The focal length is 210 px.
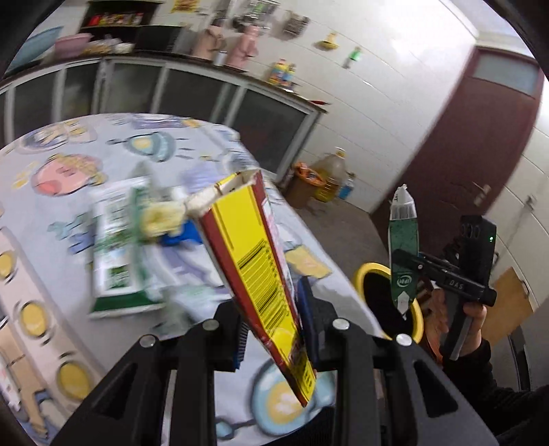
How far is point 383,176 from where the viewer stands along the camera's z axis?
1.946 m

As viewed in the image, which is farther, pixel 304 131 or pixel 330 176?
pixel 330 176

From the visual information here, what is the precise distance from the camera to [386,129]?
5.335 feet

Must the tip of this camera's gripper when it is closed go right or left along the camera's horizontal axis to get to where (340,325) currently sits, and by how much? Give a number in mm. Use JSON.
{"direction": "right", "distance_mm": 27}

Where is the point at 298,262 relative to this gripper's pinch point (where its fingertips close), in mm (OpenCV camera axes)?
(40, 13, 215)

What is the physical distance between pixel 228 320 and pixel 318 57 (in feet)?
6.406

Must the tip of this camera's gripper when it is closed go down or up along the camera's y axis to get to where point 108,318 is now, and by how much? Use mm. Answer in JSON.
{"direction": "down", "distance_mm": 53}

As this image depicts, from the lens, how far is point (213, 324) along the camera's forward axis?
0.077 meters

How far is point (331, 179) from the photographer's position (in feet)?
5.866

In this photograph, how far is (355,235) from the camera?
173.6cm

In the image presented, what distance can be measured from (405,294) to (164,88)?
1596 millimetres

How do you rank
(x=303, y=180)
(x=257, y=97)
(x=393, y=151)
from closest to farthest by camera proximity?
(x=257, y=97) < (x=303, y=180) < (x=393, y=151)

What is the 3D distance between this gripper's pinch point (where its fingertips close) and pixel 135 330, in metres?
0.157

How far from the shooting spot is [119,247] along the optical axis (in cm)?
18.1

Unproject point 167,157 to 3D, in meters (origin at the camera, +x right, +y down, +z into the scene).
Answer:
(-0.235, -0.167, 0.401)

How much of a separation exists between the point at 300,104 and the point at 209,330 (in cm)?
134.4

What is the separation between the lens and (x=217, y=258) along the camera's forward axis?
51 mm

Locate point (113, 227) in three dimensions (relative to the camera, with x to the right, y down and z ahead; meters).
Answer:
(-0.181, -0.007, 0.186)

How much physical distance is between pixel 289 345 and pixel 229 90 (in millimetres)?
1380

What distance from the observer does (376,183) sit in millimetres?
2005

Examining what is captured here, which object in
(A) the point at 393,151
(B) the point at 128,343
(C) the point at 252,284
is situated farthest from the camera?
(A) the point at 393,151

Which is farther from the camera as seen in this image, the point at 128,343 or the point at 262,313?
the point at 128,343

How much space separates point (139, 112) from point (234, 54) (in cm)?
82.7

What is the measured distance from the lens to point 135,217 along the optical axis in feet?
0.671

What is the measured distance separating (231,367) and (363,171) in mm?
2195

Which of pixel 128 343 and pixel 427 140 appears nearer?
pixel 128 343

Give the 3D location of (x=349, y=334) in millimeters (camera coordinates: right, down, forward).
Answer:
(28, 38, 69)
